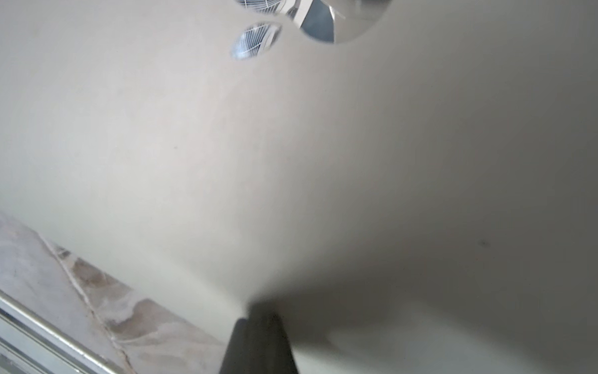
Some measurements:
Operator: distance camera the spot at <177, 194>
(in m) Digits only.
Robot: 0.080
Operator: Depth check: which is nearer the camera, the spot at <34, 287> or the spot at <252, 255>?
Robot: spot at <252, 255>
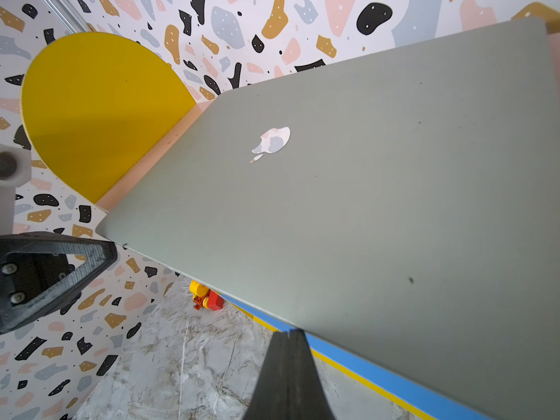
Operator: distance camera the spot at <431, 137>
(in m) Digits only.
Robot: 0.117
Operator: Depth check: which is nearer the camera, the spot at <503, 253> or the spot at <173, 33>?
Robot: spot at <503, 253>
